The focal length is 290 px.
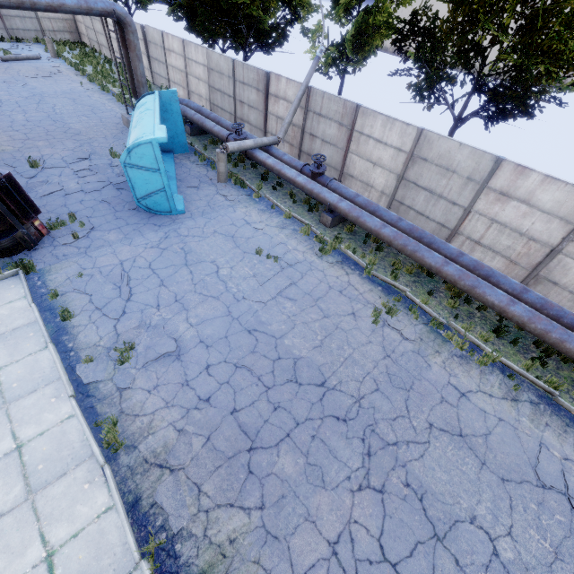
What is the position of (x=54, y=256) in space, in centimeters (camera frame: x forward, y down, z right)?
(889, -96, -721)

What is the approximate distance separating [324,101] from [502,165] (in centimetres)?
785

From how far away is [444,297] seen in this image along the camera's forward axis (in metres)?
9.80

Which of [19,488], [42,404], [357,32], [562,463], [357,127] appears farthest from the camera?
[357,32]

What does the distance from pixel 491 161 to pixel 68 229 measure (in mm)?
14359

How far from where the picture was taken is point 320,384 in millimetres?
7012

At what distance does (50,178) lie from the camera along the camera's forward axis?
11.9m

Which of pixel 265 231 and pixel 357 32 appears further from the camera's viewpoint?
pixel 357 32

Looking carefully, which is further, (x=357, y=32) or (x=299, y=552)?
(x=357, y=32)

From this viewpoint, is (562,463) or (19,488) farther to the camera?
(562,463)

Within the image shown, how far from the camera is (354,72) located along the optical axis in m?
17.1

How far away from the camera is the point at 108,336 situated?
7195 millimetres

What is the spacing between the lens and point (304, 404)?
662 centimetres

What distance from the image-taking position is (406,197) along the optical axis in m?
12.0

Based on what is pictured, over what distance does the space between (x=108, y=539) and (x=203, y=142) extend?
57.1 ft

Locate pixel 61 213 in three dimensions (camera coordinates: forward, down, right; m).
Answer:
(10.42, -2.69, -8.19)

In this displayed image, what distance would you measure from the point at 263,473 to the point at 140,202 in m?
9.67

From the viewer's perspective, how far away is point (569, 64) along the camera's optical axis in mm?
10484

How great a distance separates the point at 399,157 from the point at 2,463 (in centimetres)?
1426

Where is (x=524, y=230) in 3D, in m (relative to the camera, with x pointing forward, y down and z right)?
(9.55, -1.89, 7.89)

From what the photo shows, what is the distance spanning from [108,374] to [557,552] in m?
9.57

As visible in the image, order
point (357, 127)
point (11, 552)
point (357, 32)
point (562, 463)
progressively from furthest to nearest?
point (357, 32) > point (357, 127) > point (562, 463) > point (11, 552)

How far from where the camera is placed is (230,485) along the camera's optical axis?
5.32 metres
